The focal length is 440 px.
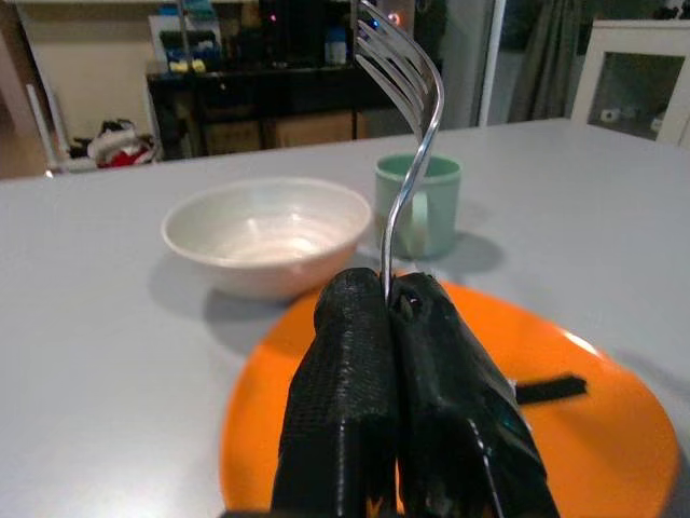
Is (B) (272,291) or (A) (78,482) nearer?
(A) (78,482)

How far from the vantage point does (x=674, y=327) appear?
1.036ft

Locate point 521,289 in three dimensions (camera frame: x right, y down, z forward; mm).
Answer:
(141, 25, 358)

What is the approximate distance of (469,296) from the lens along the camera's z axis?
0.327m

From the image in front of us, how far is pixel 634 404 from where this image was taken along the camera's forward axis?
0.237 meters

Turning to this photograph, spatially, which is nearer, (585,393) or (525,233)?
(585,393)

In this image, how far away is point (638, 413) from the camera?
232 millimetres

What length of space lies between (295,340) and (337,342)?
8.89 inches

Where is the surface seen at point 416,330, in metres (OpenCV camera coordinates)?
(0.011, 0.011, 0.070)

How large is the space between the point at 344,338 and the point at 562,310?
31.3 centimetres

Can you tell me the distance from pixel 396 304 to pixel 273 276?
0.206m

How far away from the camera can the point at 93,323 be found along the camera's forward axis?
1.057ft

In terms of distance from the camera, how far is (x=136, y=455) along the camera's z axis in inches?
8.93

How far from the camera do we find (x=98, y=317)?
32.8 cm

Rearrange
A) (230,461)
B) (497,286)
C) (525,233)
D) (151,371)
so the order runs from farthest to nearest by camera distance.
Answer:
(525,233)
(497,286)
(151,371)
(230,461)

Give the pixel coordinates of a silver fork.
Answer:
(432, 114)

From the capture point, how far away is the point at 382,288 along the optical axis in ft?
0.276
